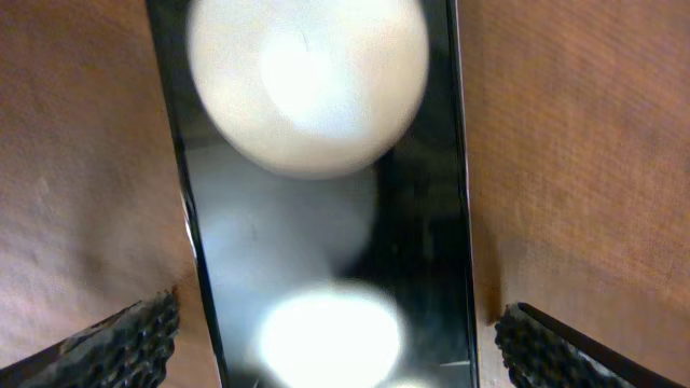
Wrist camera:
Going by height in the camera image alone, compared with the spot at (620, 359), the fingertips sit higher.
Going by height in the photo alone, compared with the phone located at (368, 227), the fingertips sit lower.
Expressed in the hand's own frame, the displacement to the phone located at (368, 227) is 0.7 cm to the right, 2.6 cm up and 0.4 cm forward.
